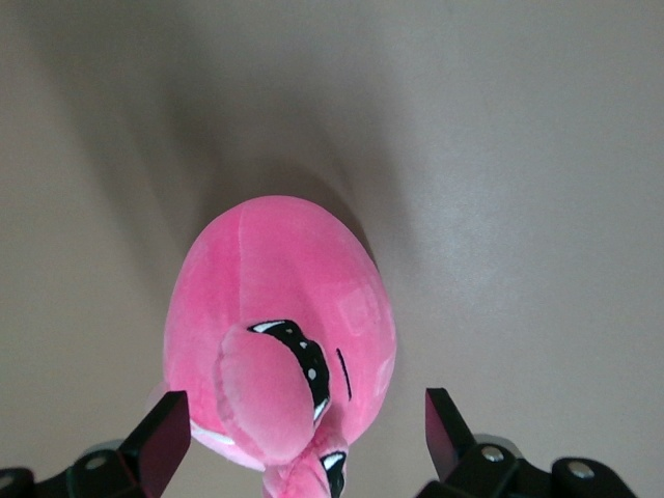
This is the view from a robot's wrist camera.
Q: Depth reading at pixel (x=188, y=82)? [inches] No need to be exact. Leave out the unit.
A: 13
Q: Camera distance of pixel (x=199, y=332)? [inches] No need to be exact. Leave out the unit.
A: 9
Q: Can you tell how far the toy seen at (x=280, y=342) is from the camera? [inches] No need to be exact. Leave out the unit.
A: 7
Q: For this image, determine the depth of pixel (x=533, y=71). [inches] No need to be exact. Leave out the unit.
A: 11
Q: Need depth of pixel (x=174, y=180) from the camera. [inches] No need to be exact. Leave out the unit.
A: 13
Q: how far is pixel (x=188, y=82) from the toy seen at (x=280, y=342) in real life
[inches] No need to be exact. Leave out the unit.
A: 10
Q: Camera distance of pixel (x=139, y=40)? [inches] No need to be exact. Leave out the unit.
A: 13
